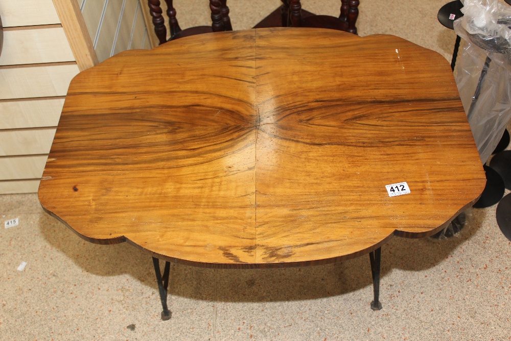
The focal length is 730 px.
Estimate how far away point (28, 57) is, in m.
1.696
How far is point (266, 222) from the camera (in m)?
1.360
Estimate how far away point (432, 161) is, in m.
1.432
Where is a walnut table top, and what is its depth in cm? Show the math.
Location: (262, 148)
Endpoints: (48, 160), (471, 138)
Apparent size = √((471 - 48)² + (160 - 138)²) = 424 px
Physical size ≈ 86.0 cm
Depth = focal length × physical size / apparent size = 730 × 86.0 / 424 = 148.1 cm
